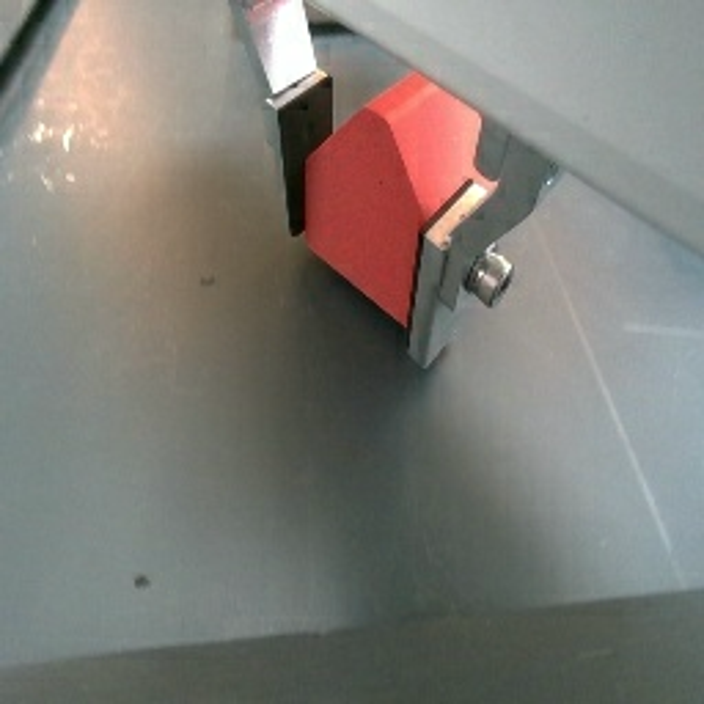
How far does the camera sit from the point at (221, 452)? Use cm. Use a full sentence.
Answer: In camera coordinates, the point at (221, 452) has a depth of 12.9 cm.
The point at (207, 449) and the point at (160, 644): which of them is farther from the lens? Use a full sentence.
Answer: Of the point at (207, 449) and the point at (160, 644), the one farther from the camera is the point at (207, 449).
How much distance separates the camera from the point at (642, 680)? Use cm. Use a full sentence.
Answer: The distance from the camera to the point at (642, 680) comes out to 8.1 cm.
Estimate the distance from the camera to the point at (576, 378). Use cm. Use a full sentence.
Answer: From the lens, the point at (576, 378) is about 14.3 cm away.
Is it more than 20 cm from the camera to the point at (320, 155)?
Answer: no
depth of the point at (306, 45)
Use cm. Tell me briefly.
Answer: The depth at the point at (306, 45) is 13.9 cm.
